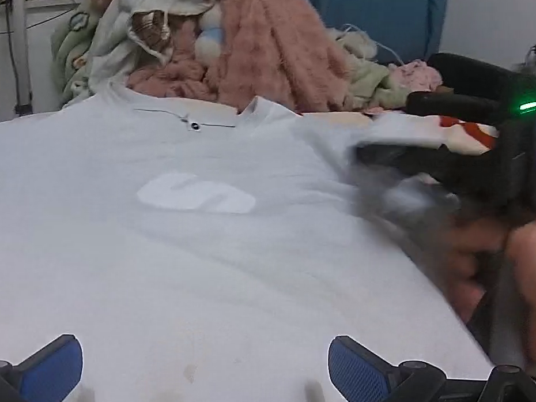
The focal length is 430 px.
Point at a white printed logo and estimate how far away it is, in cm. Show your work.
Position in the image: (197, 195)
Edge pixels: (138, 189), (253, 196)
Apparent size = √((253 − 138)² + (196 − 189)²) = 115 px
Physical size ≈ 9.8 cm
Distance from the camera = focal length × physical size / apparent size = 430 × 9.8 / 115 = 36.6 cm
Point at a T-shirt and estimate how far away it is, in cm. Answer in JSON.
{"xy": [99, 252], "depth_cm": 29.2}
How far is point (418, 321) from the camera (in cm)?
25.0
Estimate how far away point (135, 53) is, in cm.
107.3
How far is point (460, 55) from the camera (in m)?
1.664
